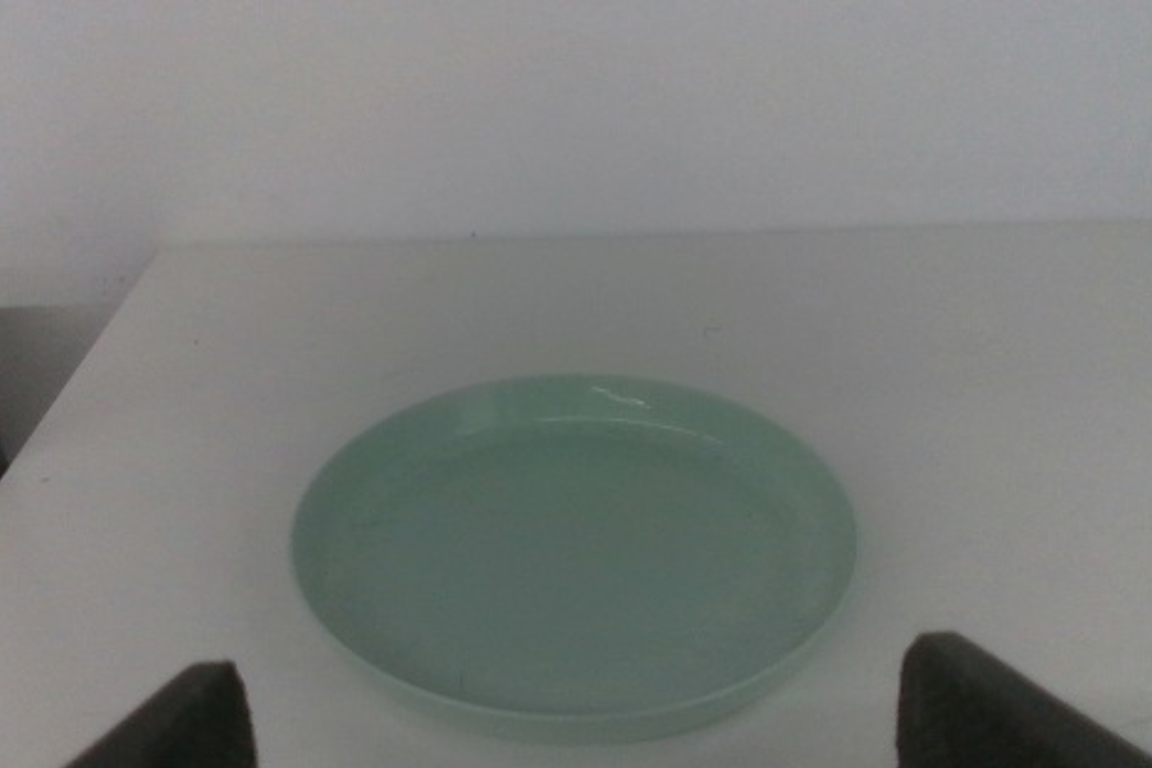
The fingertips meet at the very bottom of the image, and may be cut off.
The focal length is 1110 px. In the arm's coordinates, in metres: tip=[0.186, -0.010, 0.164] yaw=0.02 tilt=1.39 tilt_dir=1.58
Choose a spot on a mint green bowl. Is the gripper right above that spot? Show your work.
Mint green bowl: at (574, 542)
Where the gripper would land: below the image
Gap right in the image ≈ 0.010 m
Gap up in the image ≈ 0.228 m
Image right, in the arm's axes = (cos(yaw), sin(yaw)) = (cos(0.02), sin(0.02)) = (1.000, 0.020)
Image up, in the arm's axes = (-sin(yaw), cos(yaw)) = (-0.020, 1.000)
Move = gap right × image right + gap up × image up = 0.010 × (1.000, 0.020) + 0.228 × (-0.020, 1.000) = (0.005, 0.228) m
Goal = tip + move = (0.186, -0.010) + (0.005, 0.228) = (0.191, 0.218) m
Distance to move = √(0.005² + 0.228²) = 0.228 m
Lined up (within 0.02 m)? 0.228 ≥ 0.02, so no
